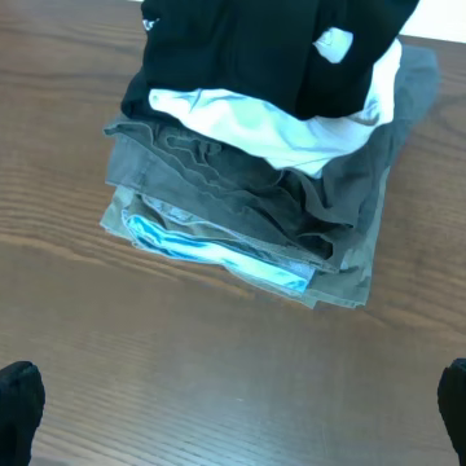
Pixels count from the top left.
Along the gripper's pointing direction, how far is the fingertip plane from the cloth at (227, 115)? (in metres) 0.305m
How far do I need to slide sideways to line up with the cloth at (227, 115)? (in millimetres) 14mm left
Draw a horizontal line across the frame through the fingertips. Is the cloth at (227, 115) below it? no
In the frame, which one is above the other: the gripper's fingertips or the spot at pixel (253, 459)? the gripper's fingertips
